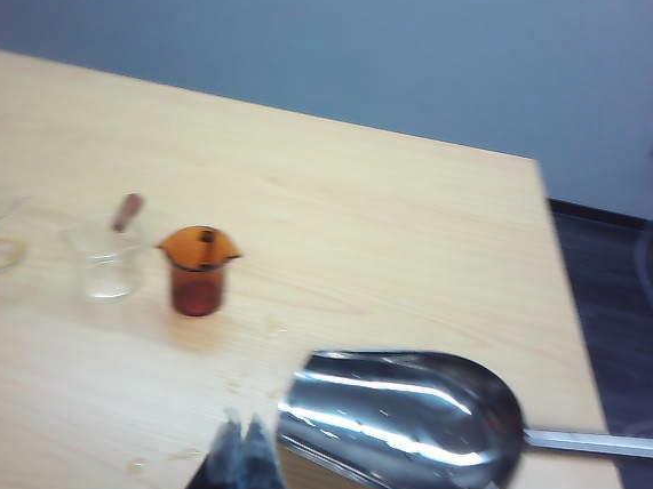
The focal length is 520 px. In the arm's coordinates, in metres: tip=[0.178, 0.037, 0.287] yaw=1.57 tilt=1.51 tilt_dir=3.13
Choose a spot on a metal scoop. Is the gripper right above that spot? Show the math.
Metal scoop: pixel (401, 421)
Spot straight below the gripper: below the picture
Error right in the picture ≈ 0.112 m
Error up in the picture ≈ 0.175 m
Picture right, in the arm's axes = (cos(yaw), sin(yaw)) = (cos(1.57), sin(1.57)) = (0.001, 1.000)
Picture up, in the arm's axes = (-sin(yaw), cos(yaw)) = (-1.000, 0.001)
Move = error right × picture right + error up × picture up = 0.112 × (0.001, 1.000) + 0.175 × (-1.000, 0.001) = (-0.175, 0.112) m
New position = tip + move = (0.178, 0.037) + (-0.175, 0.112) = (0.003, 0.149) m
Distance to move = √((-0.175)² + 0.112²) = 0.208 m
Lined up (within 0.02 m)? 0.208 ≥ 0.02, so no
